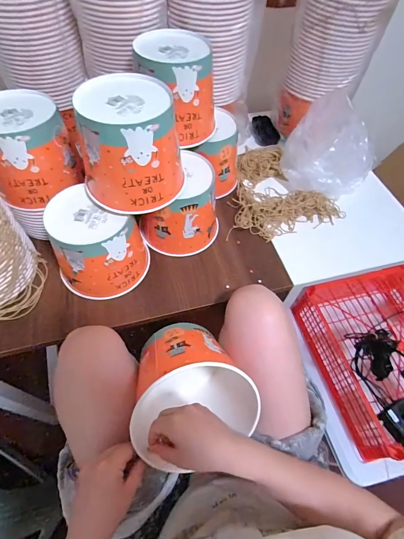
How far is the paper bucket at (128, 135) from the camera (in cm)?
44.5
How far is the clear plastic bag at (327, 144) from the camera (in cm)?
63.2
